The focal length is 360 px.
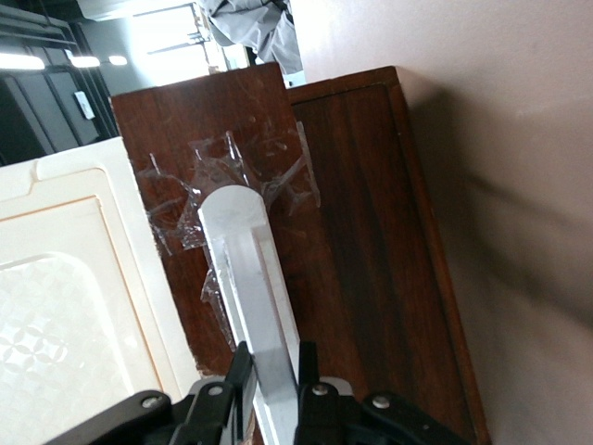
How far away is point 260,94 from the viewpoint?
0.561 ft

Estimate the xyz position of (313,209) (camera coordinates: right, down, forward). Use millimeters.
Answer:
(7, -9, 179)

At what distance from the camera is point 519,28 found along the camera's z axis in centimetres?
17.4

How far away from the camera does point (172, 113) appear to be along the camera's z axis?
6.45 inches

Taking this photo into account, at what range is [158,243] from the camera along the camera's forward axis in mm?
170

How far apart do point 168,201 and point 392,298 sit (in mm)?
220

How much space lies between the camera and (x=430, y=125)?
278 millimetres

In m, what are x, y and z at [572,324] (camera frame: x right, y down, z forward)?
(0.149, 0.053, 0.196)

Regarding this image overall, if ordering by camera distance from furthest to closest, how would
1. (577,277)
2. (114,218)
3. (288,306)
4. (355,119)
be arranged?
(355,119) > (114,218) > (577,277) > (288,306)

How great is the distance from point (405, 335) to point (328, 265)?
177 millimetres

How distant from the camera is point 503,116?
20.0cm

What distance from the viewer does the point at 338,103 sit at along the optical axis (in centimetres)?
29.4

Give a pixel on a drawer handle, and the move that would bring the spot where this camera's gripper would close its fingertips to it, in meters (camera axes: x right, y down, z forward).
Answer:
[250,278], offset (-0.007, -0.032, -0.021)

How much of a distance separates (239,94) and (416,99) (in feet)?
0.570

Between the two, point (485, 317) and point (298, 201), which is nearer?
point (298, 201)

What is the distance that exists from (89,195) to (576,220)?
0.303 metres

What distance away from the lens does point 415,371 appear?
328mm

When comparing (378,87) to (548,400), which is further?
(378,87)
